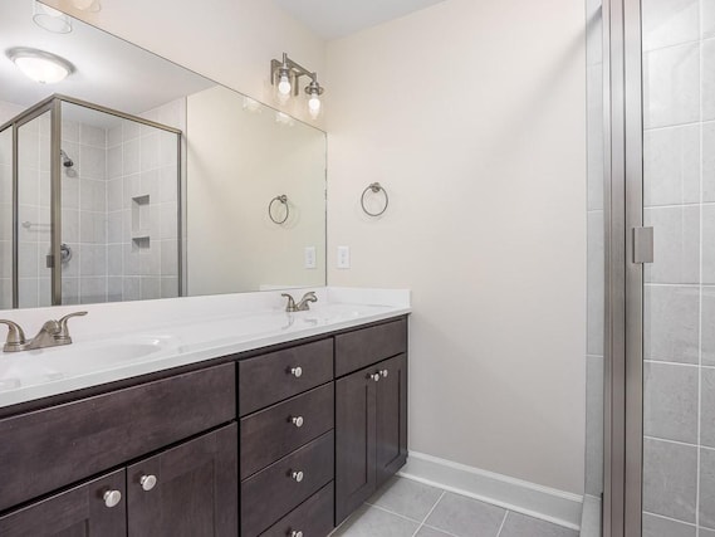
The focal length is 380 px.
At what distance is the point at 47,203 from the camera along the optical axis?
46.4 inches

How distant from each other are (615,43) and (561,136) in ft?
1.31

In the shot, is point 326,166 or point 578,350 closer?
point 578,350

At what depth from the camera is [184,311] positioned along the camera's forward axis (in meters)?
1.51

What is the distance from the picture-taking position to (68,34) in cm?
122

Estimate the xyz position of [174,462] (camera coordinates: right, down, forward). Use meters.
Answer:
(-0.43, 0.46, 0.91)

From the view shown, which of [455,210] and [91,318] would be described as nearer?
[91,318]

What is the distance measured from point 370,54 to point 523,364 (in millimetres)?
1773

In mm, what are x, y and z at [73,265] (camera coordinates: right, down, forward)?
(-893, -8, 1234)

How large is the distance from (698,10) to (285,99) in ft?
5.46

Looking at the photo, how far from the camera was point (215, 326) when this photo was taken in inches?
56.8

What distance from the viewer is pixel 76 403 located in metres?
0.76

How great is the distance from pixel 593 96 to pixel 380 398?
153 cm

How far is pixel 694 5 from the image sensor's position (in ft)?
3.60

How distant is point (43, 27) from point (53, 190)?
1.59ft

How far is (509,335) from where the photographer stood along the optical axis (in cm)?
168

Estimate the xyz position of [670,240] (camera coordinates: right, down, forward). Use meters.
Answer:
(0.90, -0.08, 1.06)

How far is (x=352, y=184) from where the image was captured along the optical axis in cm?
214

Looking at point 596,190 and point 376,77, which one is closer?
point 596,190

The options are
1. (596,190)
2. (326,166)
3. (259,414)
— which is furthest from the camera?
(326,166)

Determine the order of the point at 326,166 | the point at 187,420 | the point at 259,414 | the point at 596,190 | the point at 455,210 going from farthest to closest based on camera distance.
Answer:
the point at 326,166 > the point at 455,210 > the point at 596,190 > the point at 259,414 > the point at 187,420

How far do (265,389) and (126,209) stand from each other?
2.67 feet

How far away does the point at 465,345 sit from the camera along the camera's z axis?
1789mm
